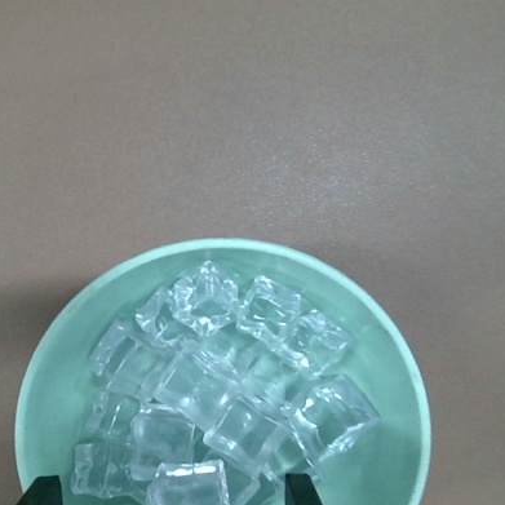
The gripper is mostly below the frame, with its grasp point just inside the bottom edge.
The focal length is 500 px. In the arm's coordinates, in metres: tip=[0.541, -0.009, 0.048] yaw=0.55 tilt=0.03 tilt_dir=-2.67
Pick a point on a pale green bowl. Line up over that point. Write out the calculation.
Pale green bowl: at (371, 490)
Where the gripper would land: (177, 465)
Error right in the picture ≈ 0.068 m
Error up in the picture ≈ -0.003 m
Picture right, in the arm's axes = (cos(yaw), sin(yaw)) = (cos(0.55), sin(0.55)) = (0.853, 0.523)
Picture up, in the arm's axes = (-sin(yaw), cos(yaw)) = (-0.523, 0.853)
Move = error right × picture right + error up × picture up = 0.068 × (0.853, 0.523) + (-0.003) × (-0.523, 0.853) = (0.060, 0.033) m
New position = tip + move = (0.541, -0.009) + (0.060, 0.033) = (0.601, 0.024) m
Length of the move = √(0.060² + 0.033²) = 0.068 m
Lined up to begin with (within 0.02 m)? 0.068 ≥ 0.02, so no
